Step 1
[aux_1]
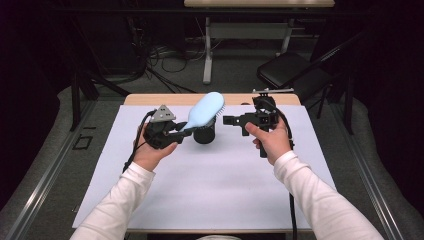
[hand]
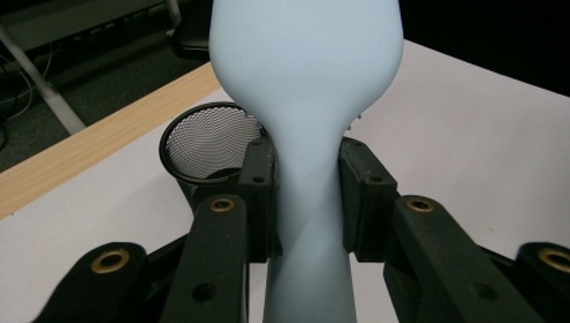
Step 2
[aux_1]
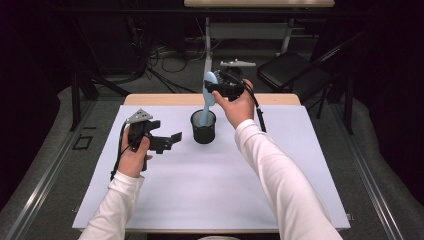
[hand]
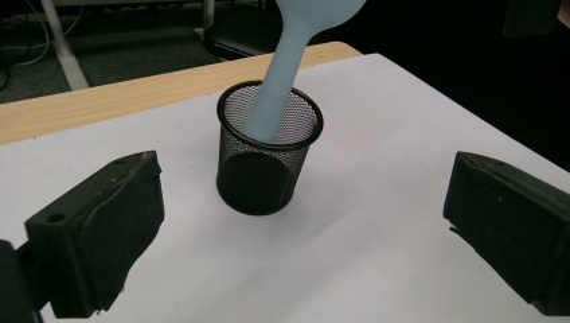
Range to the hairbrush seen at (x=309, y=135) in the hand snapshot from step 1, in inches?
4 inches
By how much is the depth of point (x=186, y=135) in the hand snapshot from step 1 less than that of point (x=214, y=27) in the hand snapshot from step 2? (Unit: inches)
30 inches
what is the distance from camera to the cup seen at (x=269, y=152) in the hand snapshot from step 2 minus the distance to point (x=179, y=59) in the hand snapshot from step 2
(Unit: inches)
-55 inches
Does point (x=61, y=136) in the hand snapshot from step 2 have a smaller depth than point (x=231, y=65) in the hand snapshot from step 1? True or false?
false
